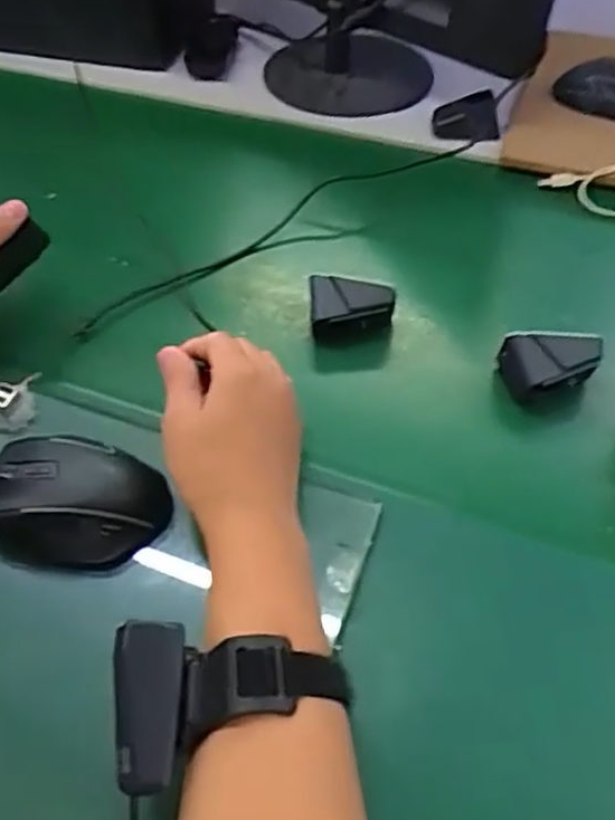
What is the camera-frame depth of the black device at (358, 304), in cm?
60.0
